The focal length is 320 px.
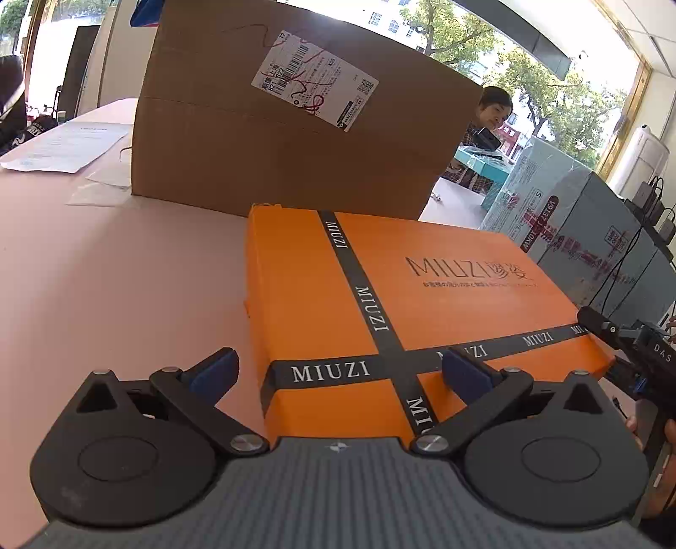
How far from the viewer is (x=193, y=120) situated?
12.61 inches

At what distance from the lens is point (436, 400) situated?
0.441 ft

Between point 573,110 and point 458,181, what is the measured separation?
12.946 feet

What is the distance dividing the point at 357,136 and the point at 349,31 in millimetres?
134

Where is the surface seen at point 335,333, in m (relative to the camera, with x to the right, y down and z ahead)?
(-0.002, 0.029, 0.154)

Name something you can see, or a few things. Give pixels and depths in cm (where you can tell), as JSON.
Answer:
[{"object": "big brown cardboard carton", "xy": [275, 139], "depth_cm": 35.4}, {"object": "orange MIUZI box", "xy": [423, 296], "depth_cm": 19.6}, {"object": "pink table", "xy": [106, 296], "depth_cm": 23.8}, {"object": "person", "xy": [492, 110]}]

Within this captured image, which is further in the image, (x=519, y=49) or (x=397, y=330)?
(x=519, y=49)

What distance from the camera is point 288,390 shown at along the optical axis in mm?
122

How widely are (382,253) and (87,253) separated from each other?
30.7cm

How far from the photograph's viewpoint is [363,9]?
8.466ft

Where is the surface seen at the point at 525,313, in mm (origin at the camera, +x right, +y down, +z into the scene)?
(143, 30, 212)

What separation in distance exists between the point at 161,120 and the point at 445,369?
0.395m

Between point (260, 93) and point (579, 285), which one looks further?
point (579, 285)

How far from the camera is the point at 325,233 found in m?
0.228

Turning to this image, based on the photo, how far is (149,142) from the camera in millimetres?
325

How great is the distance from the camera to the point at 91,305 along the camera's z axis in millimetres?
223

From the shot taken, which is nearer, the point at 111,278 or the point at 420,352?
the point at 420,352

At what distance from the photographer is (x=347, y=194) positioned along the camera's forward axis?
1.363ft
